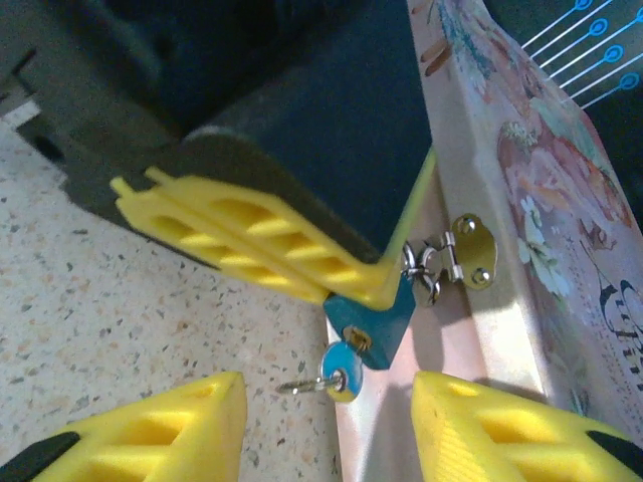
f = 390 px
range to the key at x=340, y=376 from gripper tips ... 0.012 meters.
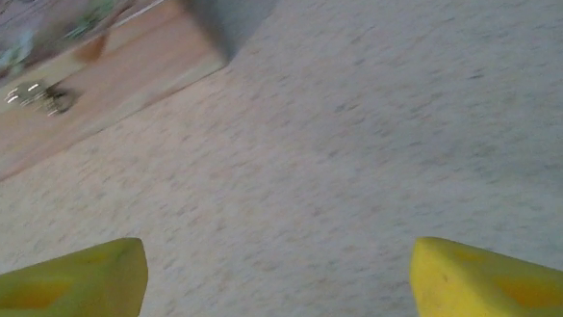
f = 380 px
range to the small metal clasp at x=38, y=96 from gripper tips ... 0.221 meters.
